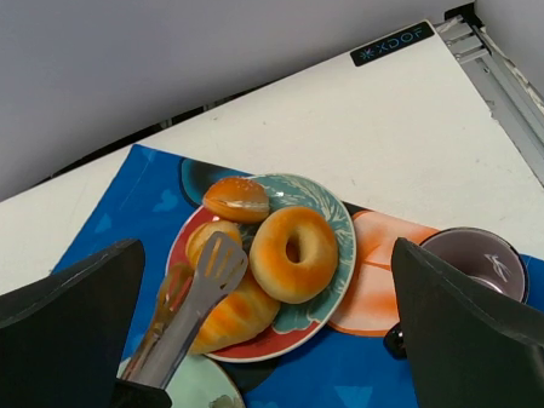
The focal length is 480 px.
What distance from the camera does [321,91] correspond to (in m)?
0.633

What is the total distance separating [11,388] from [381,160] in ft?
1.634

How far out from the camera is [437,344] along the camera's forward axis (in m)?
0.108

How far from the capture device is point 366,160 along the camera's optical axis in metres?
0.548

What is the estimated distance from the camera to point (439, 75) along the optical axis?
57.4cm

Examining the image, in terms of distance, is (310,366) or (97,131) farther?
(97,131)

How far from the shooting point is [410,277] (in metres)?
0.131

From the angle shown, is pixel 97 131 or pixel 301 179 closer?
pixel 301 179

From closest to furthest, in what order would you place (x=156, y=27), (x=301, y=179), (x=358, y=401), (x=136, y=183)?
(x=358, y=401)
(x=301, y=179)
(x=156, y=27)
(x=136, y=183)

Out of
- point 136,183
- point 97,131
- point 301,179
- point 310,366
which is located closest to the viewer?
point 310,366

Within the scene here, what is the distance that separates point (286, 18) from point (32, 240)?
47.3 cm

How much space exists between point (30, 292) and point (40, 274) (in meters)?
0.613

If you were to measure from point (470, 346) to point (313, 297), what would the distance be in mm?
360

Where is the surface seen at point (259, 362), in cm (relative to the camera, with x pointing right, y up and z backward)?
(-1.2, -15.4, -46.3)

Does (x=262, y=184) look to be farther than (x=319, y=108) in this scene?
No

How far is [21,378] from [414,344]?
0.302ft

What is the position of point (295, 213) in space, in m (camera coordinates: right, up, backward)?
(0.023, -0.009, -0.463)

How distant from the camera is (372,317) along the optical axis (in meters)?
0.446

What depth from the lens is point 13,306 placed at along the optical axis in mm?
90

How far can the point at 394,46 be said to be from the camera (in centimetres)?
62.7

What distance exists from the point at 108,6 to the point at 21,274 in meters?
0.378

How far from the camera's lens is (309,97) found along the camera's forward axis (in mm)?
634

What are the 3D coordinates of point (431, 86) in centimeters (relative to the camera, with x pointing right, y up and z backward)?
(19.5, 14.3, -57.0)
